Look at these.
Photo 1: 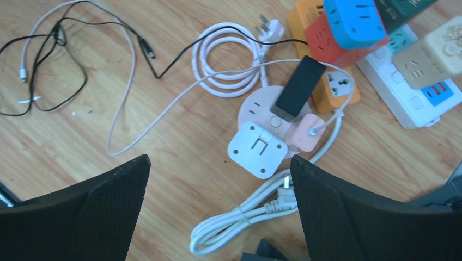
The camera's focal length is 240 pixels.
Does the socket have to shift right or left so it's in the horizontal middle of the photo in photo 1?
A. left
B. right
A
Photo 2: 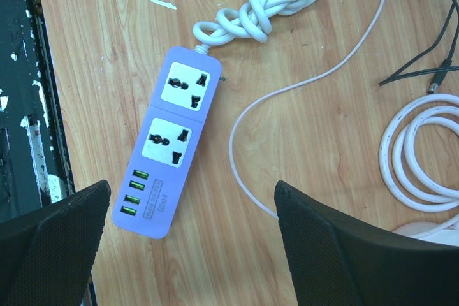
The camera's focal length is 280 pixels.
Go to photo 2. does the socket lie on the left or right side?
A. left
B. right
A
